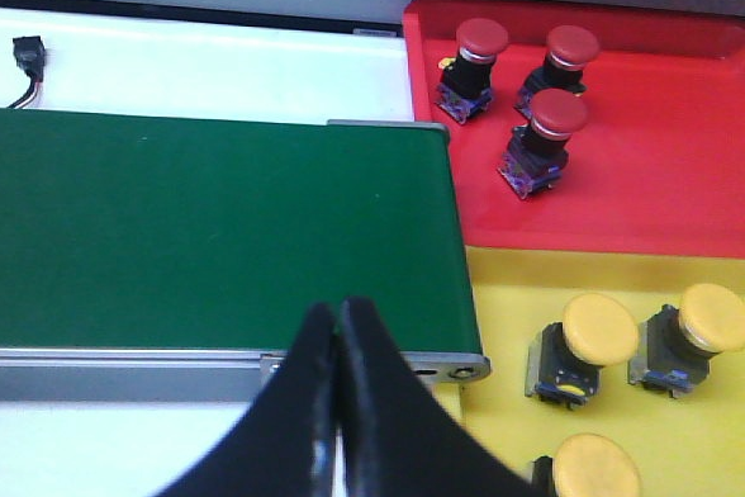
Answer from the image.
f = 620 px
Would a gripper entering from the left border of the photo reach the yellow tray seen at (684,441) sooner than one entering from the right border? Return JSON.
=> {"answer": "no"}
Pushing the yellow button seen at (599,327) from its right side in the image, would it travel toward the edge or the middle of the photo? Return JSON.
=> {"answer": "the middle"}
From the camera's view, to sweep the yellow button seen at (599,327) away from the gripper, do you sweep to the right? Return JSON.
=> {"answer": "yes"}
